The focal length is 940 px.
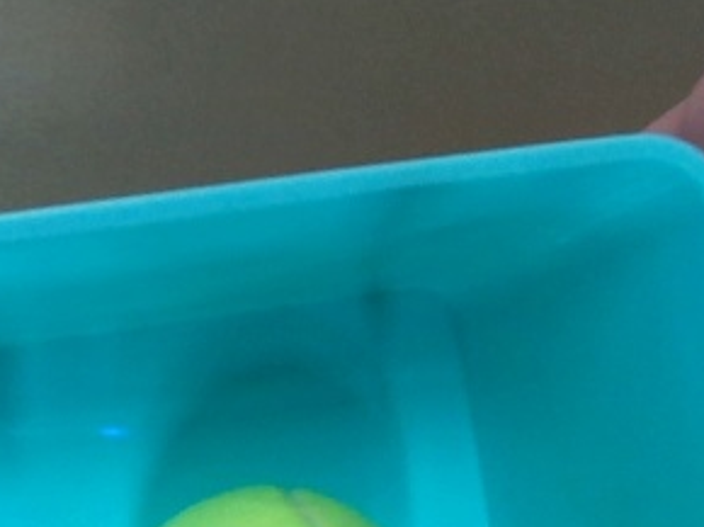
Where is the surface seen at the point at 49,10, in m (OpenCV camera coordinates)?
(-0.075, -0.063, 0.227)

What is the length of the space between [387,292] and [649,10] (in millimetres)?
104

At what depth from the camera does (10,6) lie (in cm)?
22.5

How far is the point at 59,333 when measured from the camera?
0.212 metres

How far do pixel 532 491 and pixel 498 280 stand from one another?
0.047 m

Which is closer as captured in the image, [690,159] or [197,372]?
[690,159]

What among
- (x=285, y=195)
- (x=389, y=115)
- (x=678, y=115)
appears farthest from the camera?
(x=389, y=115)

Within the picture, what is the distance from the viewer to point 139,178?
22.6cm

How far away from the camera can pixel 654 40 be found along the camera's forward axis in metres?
0.261

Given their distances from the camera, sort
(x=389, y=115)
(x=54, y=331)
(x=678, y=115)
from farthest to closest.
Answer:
(x=389, y=115) > (x=54, y=331) > (x=678, y=115)

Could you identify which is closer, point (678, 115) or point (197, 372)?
point (678, 115)

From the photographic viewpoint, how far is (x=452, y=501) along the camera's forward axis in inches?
9.07

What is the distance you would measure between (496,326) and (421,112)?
0.060 meters

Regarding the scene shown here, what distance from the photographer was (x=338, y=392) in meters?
0.228

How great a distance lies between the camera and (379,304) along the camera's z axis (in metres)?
0.233

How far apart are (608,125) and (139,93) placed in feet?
0.394

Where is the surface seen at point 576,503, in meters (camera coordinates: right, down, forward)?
(0.044, 0.048, 0.193)

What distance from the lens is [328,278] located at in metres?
0.197

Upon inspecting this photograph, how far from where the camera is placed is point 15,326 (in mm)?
192

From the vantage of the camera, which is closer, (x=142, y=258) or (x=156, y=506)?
(x=142, y=258)

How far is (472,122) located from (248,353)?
0.082 meters

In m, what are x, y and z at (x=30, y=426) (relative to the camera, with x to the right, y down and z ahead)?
(-0.075, 0.038, 0.211)

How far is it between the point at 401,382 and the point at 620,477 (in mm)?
68
